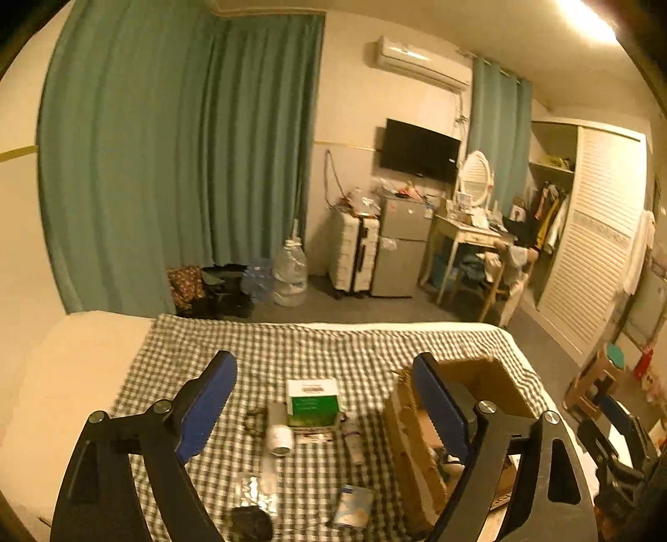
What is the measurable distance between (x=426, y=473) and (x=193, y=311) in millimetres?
1558

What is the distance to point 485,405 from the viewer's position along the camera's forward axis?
74 millimetres

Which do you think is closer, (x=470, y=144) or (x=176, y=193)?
(x=176, y=193)

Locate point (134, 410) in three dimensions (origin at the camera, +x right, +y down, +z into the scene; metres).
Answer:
(-0.377, 0.250, 0.365)

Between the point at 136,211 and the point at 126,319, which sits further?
the point at 136,211

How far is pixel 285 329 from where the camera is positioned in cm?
61.1

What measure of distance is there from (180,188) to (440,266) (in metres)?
2.151

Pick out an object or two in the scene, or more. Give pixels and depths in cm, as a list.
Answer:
- suitcase [354, 254]: 179.7 cm
- small fridge [400, 246]: 181.3 cm
- dressing table [471, 234]: 173.9 cm
- small tube [354, 442]: 39.1 cm
- checked cloth [292, 350]: 57.3 cm
- white bottle [279, 438]: 35.6 cm

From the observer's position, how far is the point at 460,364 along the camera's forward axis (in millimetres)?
397

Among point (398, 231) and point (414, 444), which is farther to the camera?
point (398, 231)

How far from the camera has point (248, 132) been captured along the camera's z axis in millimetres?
1696

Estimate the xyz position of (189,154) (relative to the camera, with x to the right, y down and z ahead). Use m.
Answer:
(-0.978, -0.959, 1.530)

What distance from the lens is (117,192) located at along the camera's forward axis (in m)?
0.787

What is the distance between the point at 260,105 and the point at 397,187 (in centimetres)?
130.2

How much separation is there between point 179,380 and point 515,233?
105.64 inches

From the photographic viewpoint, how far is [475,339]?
25.74 inches

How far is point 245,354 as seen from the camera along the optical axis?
1.790ft

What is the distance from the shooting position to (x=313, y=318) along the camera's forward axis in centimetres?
169.0
